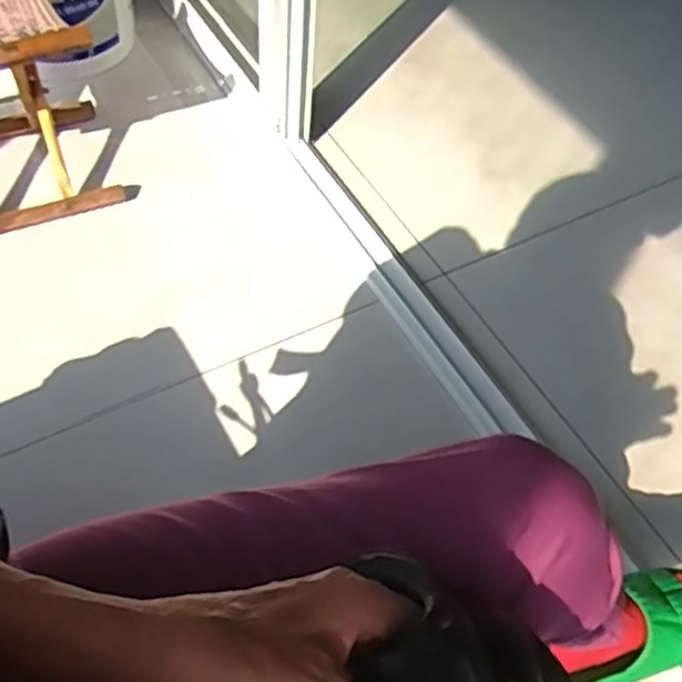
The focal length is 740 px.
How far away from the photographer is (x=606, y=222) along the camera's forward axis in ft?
4.201

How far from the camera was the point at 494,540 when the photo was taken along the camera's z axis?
0.370 meters

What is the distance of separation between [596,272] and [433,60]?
552 mm

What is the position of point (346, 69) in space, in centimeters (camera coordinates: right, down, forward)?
(0.8, -54.1, 153.5)

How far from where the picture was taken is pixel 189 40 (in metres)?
1.483

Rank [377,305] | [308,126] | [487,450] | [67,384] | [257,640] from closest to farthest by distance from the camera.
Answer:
[257,640] < [487,450] < [67,384] < [377,305] < [308,126]

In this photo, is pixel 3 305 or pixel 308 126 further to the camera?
pixel 308 126

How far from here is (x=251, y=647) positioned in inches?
9.38

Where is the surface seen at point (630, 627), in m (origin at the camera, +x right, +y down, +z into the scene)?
(0.273, 0.272, 0.703)

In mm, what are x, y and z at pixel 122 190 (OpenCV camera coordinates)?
(-365, -250, 1226)

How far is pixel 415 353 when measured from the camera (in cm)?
108.2

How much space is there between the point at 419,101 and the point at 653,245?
0.482 m

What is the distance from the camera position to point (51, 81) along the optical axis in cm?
140.7

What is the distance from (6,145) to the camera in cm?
127.5

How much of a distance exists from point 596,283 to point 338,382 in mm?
451

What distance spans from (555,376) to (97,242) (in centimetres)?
74.8

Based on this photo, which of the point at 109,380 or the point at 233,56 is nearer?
the point at 109,380

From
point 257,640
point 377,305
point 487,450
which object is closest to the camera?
point 257,640

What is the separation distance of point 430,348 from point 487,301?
13.6 cm

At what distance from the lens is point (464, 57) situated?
1490mm

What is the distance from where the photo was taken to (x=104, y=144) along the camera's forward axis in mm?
1306

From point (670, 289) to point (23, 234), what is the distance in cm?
101.9

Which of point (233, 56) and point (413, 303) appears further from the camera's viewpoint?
point (233, 56)
